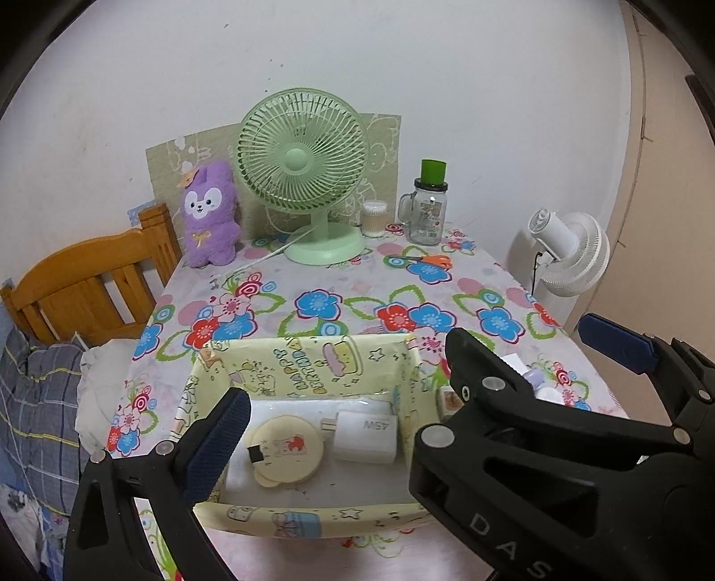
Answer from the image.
**How far do you reckon the paper-lined box located at (313, 523) is from the spot at pixel (446, 222)? Give it in inches. A rough figure will do.**
29 inches.

**Looking at this photo, what's the depth of the spot at pixel (345, 214)? Give it in inches. A rough figure will do.**
25 inches.

**Tell me how far it is between the spot at pixel (345, 214) and the spot at pixel (324, 425). Give it in inches. A rough figure will do.**
21 inches.

**Give me the depth of the paper-lined box located at (313, 523). Give it in inches. A rough figure will do.**
5 inches.

**Need depth of the spot at pixel (267, 401) from the camera. Give it in inches. A rough figure will do.**
11 inches.

**What depth does the camera see the spot at pixel (479, 190) at? Give it in inches. A rough figure will do.**
26 inches.

**Ranking the spot at pixel (446, 222) and the spot at pixel (324, 425) by distance from the camera, which comes out farther?**
The spot at pixel (446, 222).

